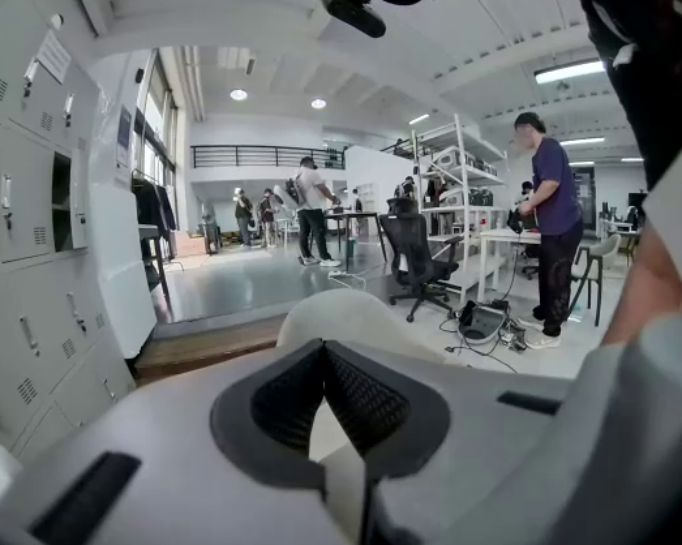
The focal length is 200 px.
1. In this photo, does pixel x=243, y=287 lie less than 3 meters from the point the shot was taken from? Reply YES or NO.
YES
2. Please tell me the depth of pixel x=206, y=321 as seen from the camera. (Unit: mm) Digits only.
1311
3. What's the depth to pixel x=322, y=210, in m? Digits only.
2.61
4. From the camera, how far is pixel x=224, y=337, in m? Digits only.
1.23
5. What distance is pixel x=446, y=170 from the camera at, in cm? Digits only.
183
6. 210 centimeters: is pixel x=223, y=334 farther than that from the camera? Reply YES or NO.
NO
